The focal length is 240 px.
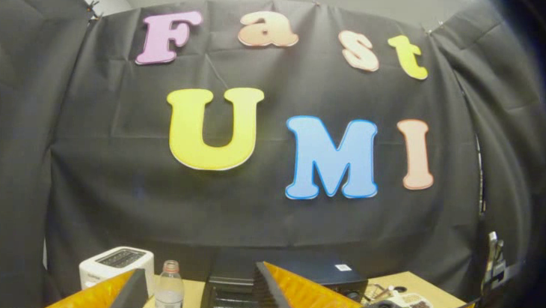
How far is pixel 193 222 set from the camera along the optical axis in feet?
2.455

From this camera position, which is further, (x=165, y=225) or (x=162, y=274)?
(x=165, y=225)

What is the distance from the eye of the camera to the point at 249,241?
76.8 cm

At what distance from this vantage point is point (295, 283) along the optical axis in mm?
117

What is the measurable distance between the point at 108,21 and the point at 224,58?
0.734 metres

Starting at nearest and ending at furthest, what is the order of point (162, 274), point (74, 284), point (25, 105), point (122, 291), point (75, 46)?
1. point (122, 291)
2. point (162, 274)
3. point (25, 105)
4. point (74, 284)
5. point (75, 46)

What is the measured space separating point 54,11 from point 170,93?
801 mm

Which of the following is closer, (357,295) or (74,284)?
(357,295)

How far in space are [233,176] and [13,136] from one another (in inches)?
31.73

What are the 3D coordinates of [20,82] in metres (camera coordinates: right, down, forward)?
(-0.854, -0.323, 0.452)

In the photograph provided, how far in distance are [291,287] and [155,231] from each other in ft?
2.507

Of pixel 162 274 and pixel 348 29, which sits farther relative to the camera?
pixel 348 29

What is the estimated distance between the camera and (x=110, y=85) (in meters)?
0.798

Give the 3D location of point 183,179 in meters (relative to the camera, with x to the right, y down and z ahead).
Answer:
(-0.302, 0.099, 0.769)

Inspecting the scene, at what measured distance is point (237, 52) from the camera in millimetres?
926

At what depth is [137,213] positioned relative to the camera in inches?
28.20

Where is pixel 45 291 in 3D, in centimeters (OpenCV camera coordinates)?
(-84.1, 65.2, 46.7)

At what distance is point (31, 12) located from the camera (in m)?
0.421

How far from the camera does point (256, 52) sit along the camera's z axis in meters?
0.937

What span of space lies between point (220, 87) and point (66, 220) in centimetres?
86.7

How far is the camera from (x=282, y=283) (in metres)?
0.118

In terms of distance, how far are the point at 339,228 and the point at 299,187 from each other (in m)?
0.233

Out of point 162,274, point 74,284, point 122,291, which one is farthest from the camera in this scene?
point 74,284
